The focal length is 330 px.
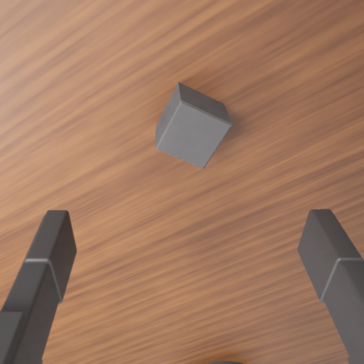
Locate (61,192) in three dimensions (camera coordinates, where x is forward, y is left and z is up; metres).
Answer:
(0.269, 0.099, -0.009)

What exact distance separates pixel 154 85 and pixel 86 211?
125mm

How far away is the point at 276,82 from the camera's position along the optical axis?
228 millimetres

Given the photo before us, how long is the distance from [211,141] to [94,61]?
92 millimetres

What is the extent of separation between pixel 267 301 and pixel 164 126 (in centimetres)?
24.7

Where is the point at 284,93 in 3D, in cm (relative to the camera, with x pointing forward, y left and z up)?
(23.3, -7.0, 6.1)

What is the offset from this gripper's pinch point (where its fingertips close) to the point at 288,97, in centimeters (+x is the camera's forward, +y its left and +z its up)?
(9.1, -7.0, 8.0)

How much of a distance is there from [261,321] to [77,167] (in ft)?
0.896

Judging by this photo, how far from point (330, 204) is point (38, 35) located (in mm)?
257

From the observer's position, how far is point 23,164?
0.252m

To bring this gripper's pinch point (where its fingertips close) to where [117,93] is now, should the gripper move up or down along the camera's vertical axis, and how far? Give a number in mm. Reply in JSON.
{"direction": "up", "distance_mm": 81}

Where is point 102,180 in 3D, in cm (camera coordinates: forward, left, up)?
(26.5, 6.4, 0.1)

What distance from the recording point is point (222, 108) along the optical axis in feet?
0.729

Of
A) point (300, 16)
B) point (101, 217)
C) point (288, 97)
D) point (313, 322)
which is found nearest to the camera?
point (300, 16)

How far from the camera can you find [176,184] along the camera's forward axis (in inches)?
10.66

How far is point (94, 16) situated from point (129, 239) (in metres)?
0.184

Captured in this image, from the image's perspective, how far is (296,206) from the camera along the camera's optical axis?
0.953 ft

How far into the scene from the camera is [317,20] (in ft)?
0.682

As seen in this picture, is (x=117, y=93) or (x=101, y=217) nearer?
(x=117, y=93)

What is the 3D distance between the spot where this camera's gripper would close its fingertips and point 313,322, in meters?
0.319

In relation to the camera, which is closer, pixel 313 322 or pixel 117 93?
pixel 117 93

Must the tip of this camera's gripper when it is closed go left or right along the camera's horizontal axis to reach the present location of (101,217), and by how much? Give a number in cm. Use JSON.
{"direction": "left", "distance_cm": 7.2}

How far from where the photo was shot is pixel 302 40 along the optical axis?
0.702ft

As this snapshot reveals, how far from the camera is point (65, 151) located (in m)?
0.248

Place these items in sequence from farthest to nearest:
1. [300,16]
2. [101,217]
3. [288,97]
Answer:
[101,217]
[288,97]
[300,16]

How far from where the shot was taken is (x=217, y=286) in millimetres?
346
